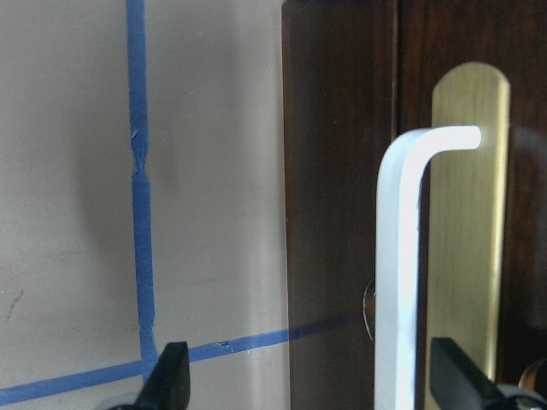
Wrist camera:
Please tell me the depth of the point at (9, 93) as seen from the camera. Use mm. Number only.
210

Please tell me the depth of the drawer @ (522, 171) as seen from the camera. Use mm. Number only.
125

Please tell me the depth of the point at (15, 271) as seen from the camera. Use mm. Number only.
220

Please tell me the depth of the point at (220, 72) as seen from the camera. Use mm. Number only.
255

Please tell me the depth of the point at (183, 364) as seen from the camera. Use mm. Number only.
138

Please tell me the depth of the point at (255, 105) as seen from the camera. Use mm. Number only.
267

